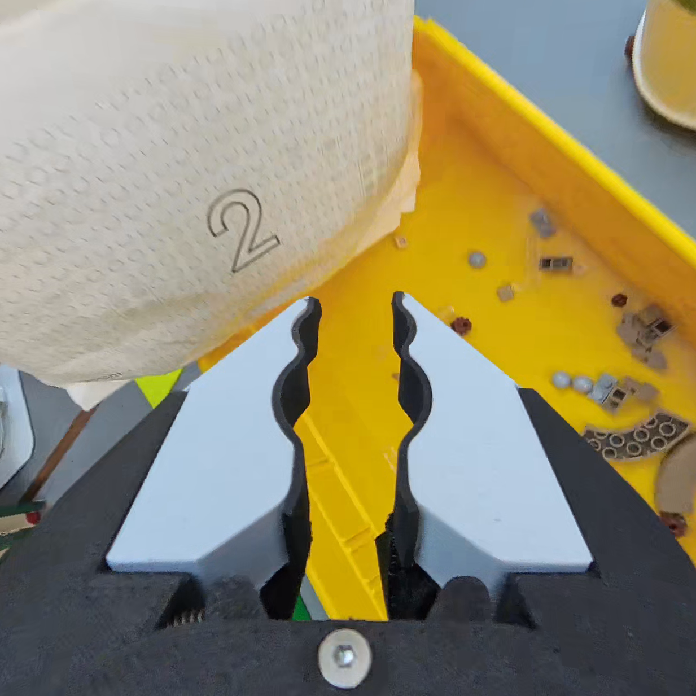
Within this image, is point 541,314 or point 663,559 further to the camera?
point 541,314

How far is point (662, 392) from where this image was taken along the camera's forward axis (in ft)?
0.75

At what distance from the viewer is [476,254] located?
275 millimetres

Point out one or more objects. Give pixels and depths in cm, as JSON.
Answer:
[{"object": "white paper bag", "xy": [110, 152], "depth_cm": 15.9}, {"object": "grey curved plate", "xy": [638, 440], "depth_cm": 22.5}]

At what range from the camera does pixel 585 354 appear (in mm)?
247

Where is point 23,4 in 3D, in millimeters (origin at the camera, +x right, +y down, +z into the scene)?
(-87, -93, 123)

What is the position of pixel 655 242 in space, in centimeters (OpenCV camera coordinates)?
(10.8, -3.7, 15.6)

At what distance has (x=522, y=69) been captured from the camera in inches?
10.59

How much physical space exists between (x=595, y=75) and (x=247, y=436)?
0.28 m

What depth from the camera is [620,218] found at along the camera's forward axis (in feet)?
0.55

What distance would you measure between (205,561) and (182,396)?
0.04 meters

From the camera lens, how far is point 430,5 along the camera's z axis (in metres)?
0.30

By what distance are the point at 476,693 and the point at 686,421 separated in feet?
0.73

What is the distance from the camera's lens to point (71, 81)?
0.14 meters

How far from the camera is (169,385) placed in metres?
0.47

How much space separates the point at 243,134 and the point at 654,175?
0.682 feet

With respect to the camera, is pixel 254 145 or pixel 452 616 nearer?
pixel 452 616
